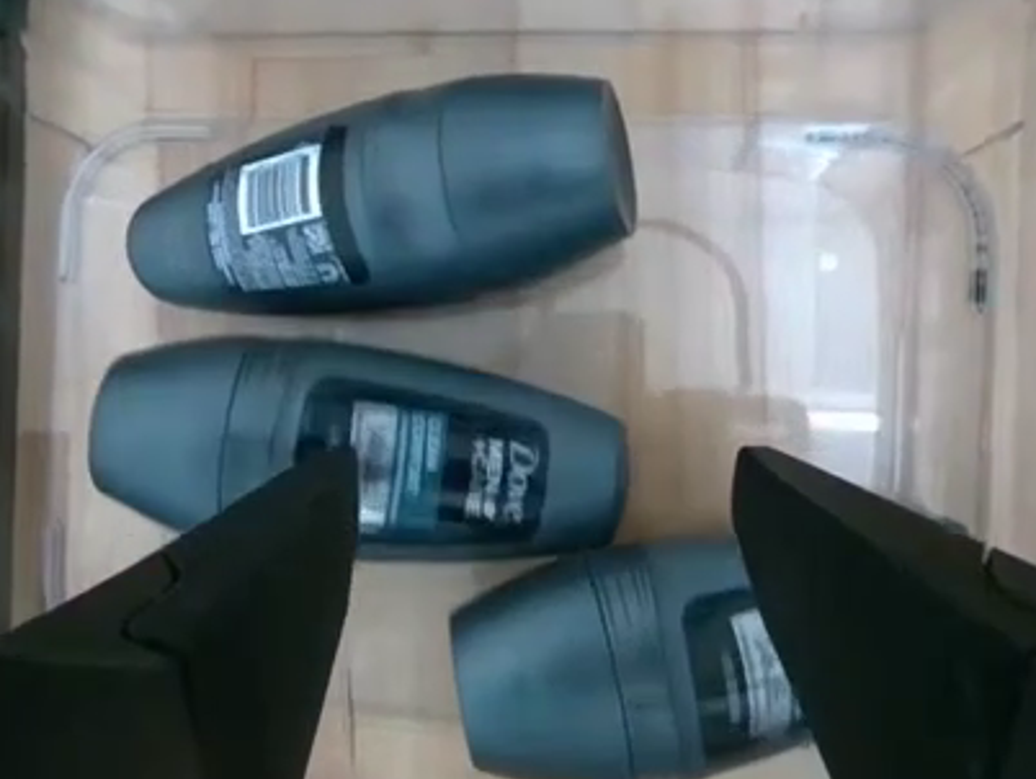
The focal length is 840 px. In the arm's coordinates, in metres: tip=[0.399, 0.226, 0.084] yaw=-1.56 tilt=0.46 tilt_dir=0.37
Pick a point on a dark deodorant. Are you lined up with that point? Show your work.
Dark deodorant: at (496, 470)
Spot straight below the gripper: (581, 462)
Offset right in the picture: about -0.017 m
Offset up in the picture: about -0.001 m
Picture right, in the arm's axes = (cos(yaw), sin(yaw)) = (cos(-1.56), sin(-1.56)) = (0.011, -1.000)
Picture up, in the arm's axes = (-sin(yaw), cos(yaw)) = (1.000, 0.011)
Move = offset right * picture right + offset up * picture up = -0.017 * (0.011, -1.000) + (-0.001) * (1.000, 0.011) = (-0.001, 0.017) m
Target = tip + move = (0.399, 0.226) + (-0.001, 0.017) = (0.398, 0.243) m
Distance to move = sqrt((-0.001)^2 + 0.017^2) = 0.017 m
Lined up (within 0.02 m)? 0.017 < 0.02, so yes
